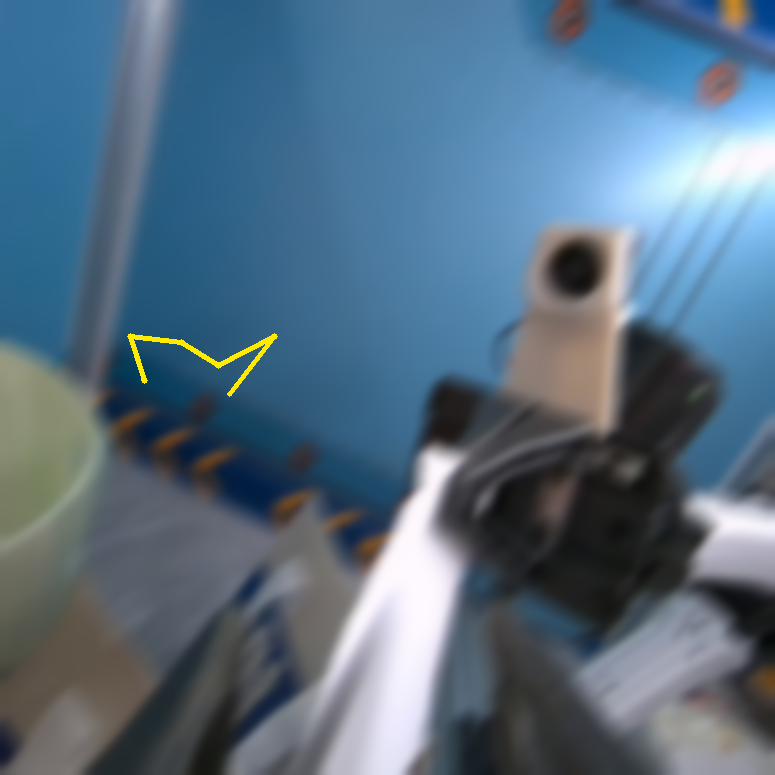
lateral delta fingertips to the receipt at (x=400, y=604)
Right: 0.008m.

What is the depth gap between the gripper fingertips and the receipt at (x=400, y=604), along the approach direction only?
0.015m.

